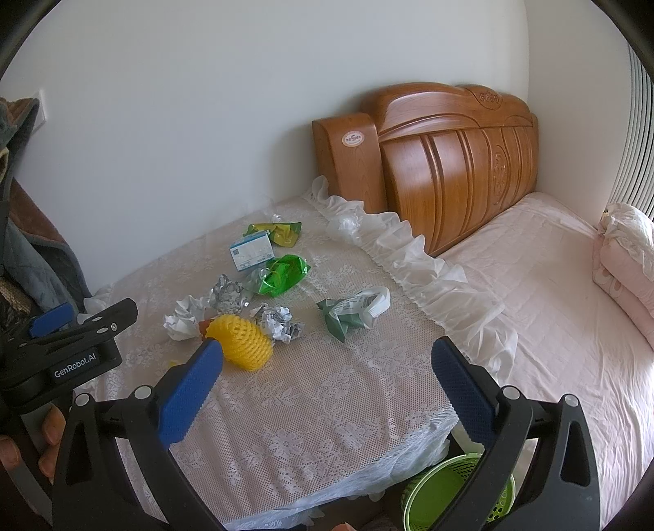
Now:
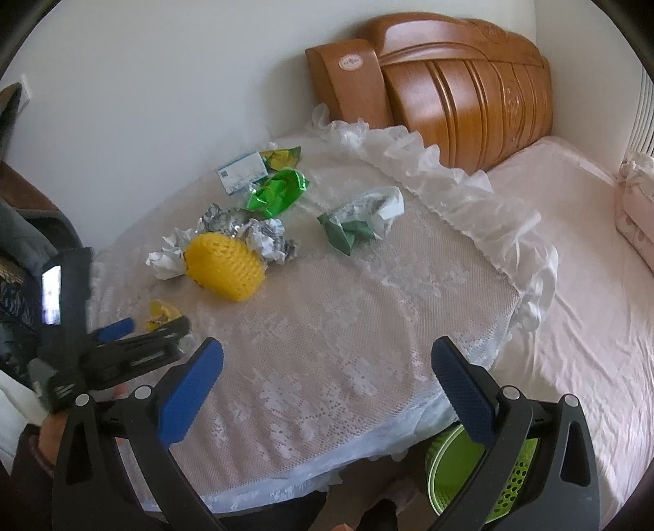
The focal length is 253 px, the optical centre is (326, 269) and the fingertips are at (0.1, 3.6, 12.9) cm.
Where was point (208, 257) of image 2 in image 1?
[230, 339]
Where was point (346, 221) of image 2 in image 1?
[342, 314]
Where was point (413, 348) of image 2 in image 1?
[389, 415]
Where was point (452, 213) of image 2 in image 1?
[429, 304]
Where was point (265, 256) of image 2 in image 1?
[274, 338]
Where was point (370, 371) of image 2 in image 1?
[356, 431]
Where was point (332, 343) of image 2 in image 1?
[327, 410]
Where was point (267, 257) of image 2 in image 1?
[275, 338]
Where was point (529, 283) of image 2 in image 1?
[488, 363]
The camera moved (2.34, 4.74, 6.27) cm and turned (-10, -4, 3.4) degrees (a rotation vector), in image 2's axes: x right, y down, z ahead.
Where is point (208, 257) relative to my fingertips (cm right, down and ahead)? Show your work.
In image 1: (230, 339)
Lens distortion: small
Without the rotation = (230, 339) rotated by (10, 4, -3.4) degrees = (255, 297)
Parallax in x = 255 − 208 = 47 px
Pixels from centre = 255 − 326 = -71 px
Depth = (focal length × move right − pixels from centre × move ahead) ÷ parallax = (253 × 2.34 − (-71) × 6.27) ÷ 47 = (592.02 − (-445.17)) ÷ 47 = 1037.19 ÷ 47 = 22.1 cm
Right of the camera ≈ -11.2 cm
Down from the camera ≈ -1.1 cm
From the fingertips = (right, down, depth) − fingertips = (-11.2, -1.1, 22.1) − (0.1, 3.6, 12.9) = (-11.3, -4.7, 9.2) cm
Would closing now pinch that exact spot? no
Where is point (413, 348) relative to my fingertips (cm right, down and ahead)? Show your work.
In image 1: (389, 415)
Lens distortion: too large to triangulate
Depth by eye ≈ 19.3 cm
Right of the camera ≈ 7.2 cm
Down from the camera ≈ 6.6 cm
From the fingertips = (right, down, depth) − fingertips = (7.2, 6.6, 19.3) − (0.1, 3.6, 12.9) = (7.1, 3.0, 6.4) cm
Would closing now pinch that exact spot? no
